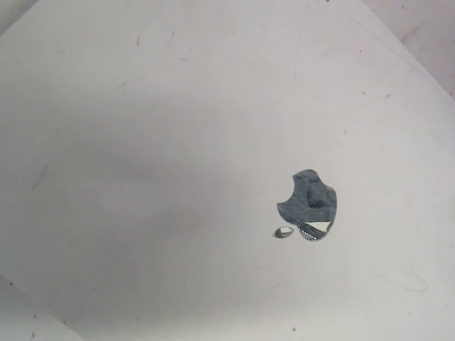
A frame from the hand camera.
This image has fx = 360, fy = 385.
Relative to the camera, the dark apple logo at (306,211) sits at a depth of 178 millimetres.
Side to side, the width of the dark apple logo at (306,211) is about 26 millimetres.
